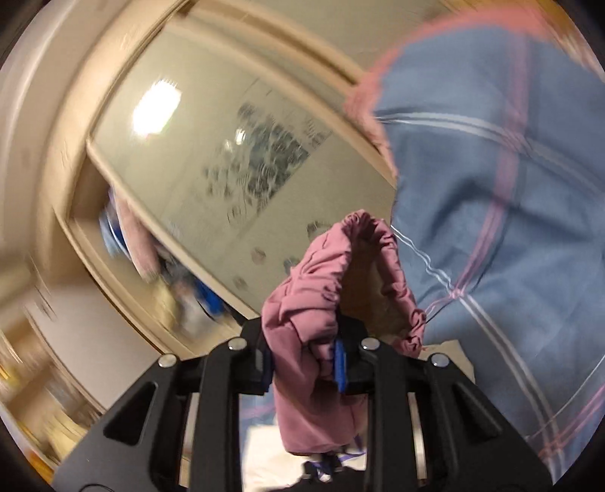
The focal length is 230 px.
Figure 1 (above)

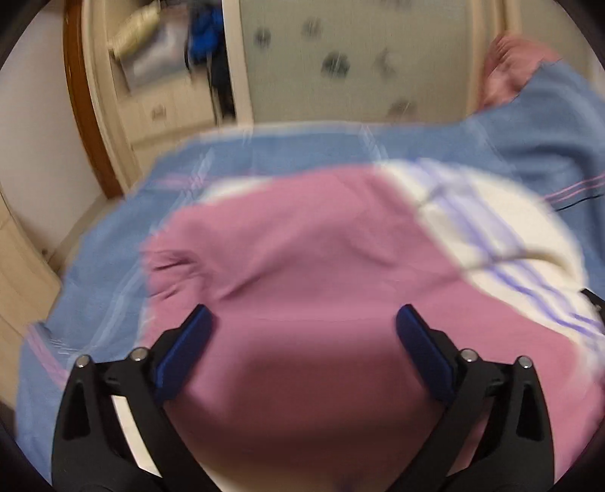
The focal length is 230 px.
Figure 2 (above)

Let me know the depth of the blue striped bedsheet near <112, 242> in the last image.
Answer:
25.0 cm.
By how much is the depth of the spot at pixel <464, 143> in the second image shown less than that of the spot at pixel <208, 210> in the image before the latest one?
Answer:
40.3 cm.
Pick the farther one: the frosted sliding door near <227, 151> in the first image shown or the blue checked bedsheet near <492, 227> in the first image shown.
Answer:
The frosted sliding door.
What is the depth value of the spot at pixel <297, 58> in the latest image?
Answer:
50.5 cm.
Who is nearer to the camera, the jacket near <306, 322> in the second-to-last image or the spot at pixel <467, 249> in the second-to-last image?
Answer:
The jacket near <306, 322> in the second-to-last image.
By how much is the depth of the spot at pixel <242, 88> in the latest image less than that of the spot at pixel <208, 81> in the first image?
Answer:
13.3 cm.
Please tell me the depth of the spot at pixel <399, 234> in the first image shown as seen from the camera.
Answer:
55.6 cm.
